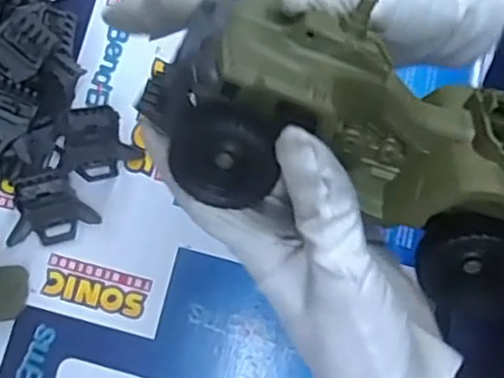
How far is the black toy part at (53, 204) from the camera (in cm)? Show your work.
Opposite edges: (16, 222), (100, 222)
Real size: about 6.3 cm
Size in pixels = 100 - 16 = 84 px
Focal length: about 670 px
Depth = focal length * real size / size in pixels = 670 * 6.3 / 84 = 50.2 cm
